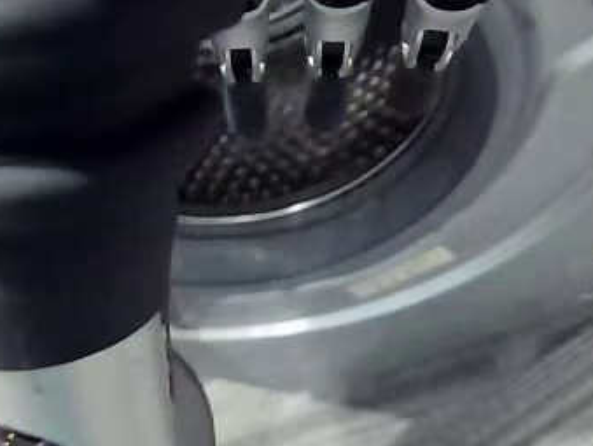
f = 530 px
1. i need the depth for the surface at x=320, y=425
Roughly 0.728 meters.
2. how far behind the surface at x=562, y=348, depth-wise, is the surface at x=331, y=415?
The gap is 0.131 meters.
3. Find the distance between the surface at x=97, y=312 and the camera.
0.062 meters.
